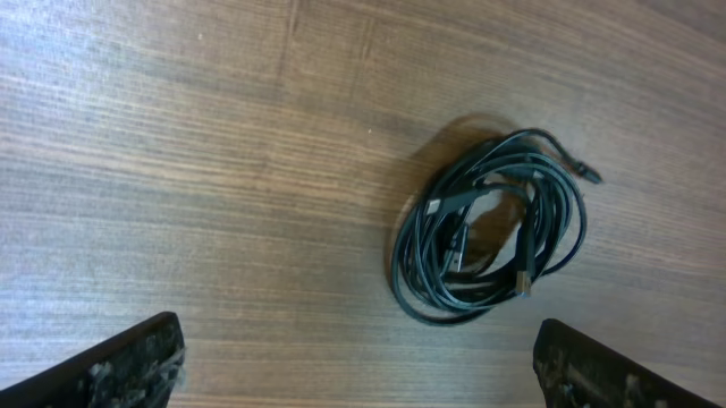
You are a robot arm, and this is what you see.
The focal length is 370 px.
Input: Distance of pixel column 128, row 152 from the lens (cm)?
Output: 16.5
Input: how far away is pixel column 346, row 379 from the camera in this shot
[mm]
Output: 233
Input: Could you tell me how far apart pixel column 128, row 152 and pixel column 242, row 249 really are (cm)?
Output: 6.9
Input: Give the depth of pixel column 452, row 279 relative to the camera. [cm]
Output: 22.2
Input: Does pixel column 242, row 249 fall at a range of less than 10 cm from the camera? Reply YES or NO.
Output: NO
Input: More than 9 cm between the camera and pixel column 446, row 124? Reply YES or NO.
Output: YES
